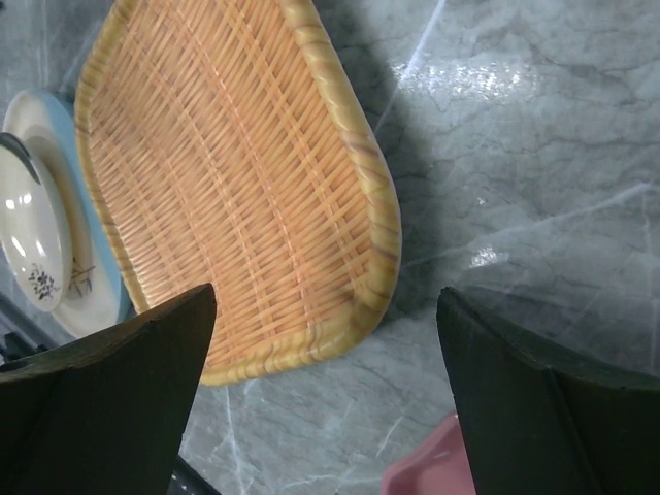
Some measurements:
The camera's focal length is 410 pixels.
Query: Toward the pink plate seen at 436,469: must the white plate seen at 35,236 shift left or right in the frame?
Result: Right.
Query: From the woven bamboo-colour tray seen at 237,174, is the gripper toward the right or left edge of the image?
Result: Right.
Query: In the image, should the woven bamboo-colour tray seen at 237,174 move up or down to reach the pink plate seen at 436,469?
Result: Down.
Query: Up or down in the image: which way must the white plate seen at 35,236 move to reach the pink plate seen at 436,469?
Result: Down.
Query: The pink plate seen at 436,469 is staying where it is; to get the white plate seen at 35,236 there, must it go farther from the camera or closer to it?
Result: Closer.
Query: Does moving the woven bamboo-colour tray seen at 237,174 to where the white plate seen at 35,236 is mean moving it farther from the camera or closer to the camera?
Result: Farther.
